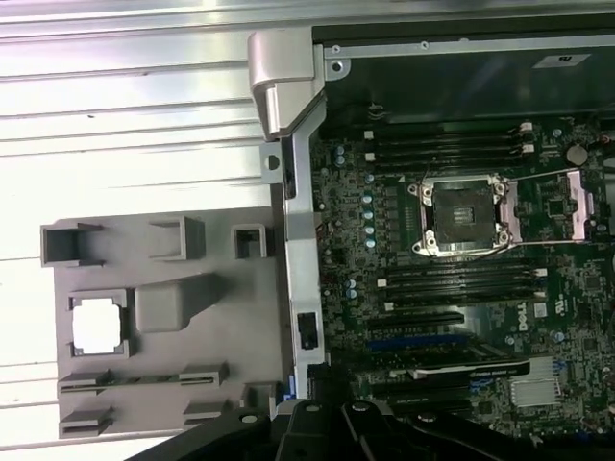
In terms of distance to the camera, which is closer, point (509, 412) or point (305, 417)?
point (305, 417)

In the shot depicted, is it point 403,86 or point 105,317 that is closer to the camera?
point 403,86

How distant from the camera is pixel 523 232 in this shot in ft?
1.193

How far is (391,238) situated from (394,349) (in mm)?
100

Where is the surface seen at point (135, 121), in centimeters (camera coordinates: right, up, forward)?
(-17.2, 11.3, 37.6)

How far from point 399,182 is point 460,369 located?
172 mm

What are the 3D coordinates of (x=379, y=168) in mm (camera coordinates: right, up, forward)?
(68, 63, 361)

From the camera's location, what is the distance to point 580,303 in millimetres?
360

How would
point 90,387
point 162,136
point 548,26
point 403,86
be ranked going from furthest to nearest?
1. point 162,136
2. point 90,387
3. point 403,86
4. point 548,26

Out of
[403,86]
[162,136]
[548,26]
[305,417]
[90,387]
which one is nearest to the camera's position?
[305,417]

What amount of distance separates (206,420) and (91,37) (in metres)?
0.388

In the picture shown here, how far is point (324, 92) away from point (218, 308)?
22.9cm

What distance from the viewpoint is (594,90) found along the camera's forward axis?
0.312m

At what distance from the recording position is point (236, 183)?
14.76 inches

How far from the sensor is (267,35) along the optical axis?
0.211 metres

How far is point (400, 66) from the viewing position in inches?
9.17

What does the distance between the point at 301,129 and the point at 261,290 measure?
187 mm

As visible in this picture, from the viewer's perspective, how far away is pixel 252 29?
1.254 feet

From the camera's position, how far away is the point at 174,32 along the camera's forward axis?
0.380 metres

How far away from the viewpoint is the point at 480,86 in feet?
0.954

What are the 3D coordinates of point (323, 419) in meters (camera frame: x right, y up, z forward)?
(0.004, -0.051, 0.105)

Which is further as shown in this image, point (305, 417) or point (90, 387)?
point (90, 387)

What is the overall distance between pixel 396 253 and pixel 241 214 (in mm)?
153
